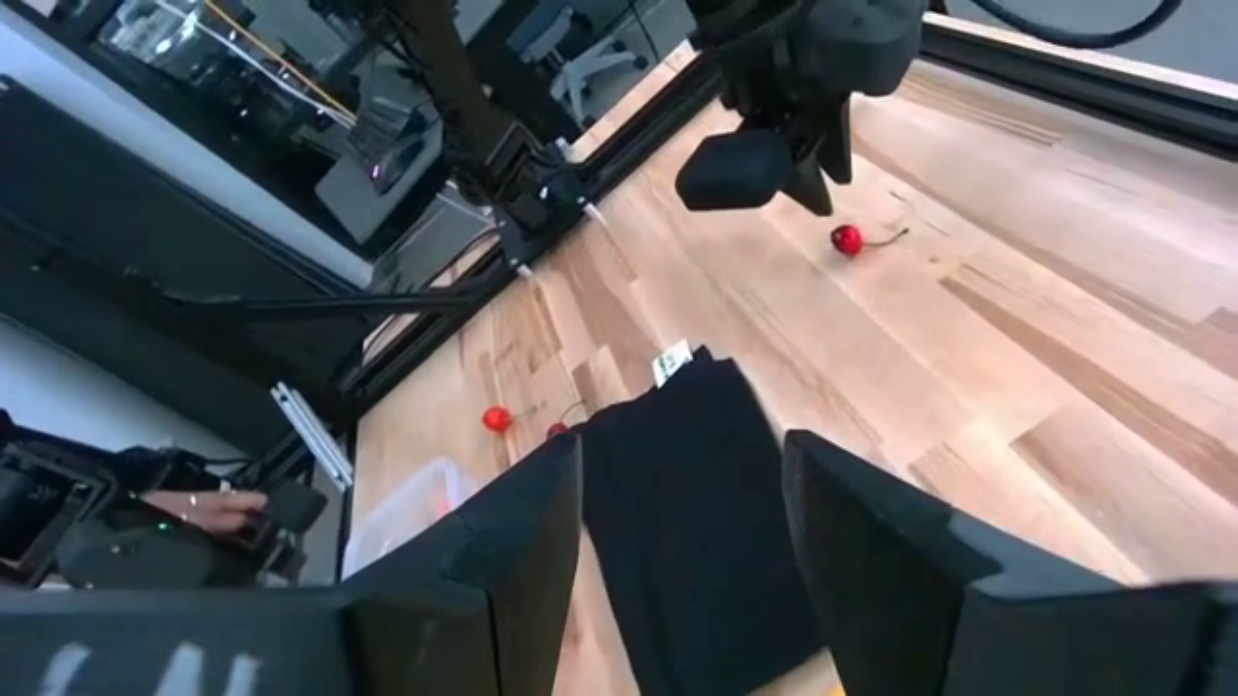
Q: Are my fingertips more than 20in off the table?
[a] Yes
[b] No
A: b
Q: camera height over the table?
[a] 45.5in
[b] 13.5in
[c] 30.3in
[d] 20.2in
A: b
